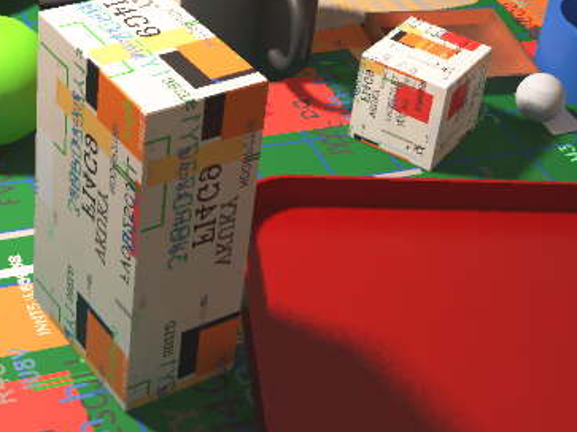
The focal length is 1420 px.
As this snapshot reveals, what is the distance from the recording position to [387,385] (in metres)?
0.707

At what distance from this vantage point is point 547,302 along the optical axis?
2.540 ft

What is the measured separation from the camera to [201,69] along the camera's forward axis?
0.607m

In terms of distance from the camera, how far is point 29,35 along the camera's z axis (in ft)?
2.660

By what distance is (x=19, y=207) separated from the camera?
79.1 centimetres

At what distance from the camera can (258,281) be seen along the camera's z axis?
75.9 cm

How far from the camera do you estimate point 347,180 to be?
2.670 feet

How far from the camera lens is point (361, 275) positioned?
77.4 centimetres

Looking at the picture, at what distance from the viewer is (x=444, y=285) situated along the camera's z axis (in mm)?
776

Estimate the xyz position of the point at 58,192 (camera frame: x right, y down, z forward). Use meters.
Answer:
(-0.109, -0.011, 0.668)
